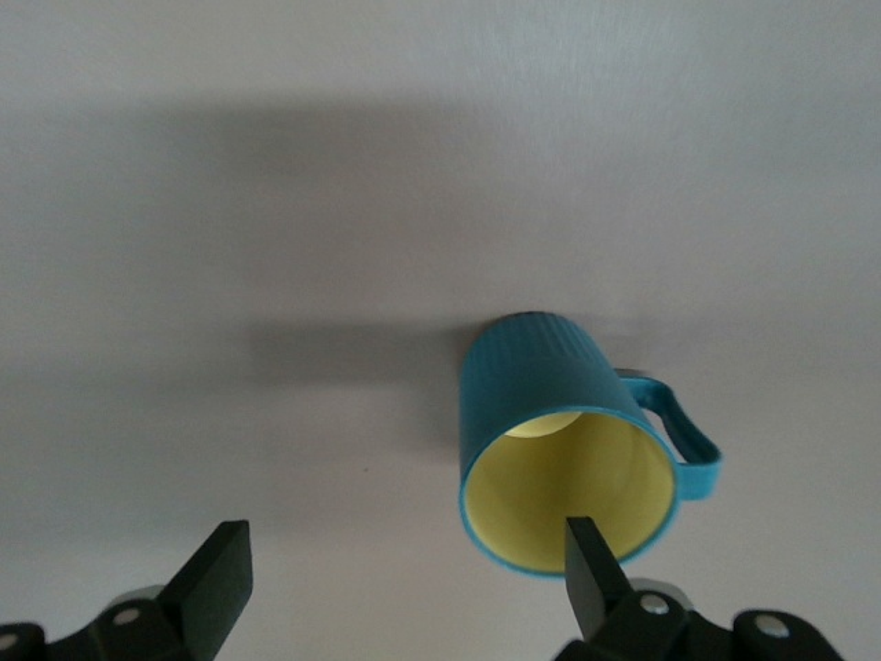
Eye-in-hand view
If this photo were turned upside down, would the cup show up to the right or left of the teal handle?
right
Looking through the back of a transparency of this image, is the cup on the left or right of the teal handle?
right
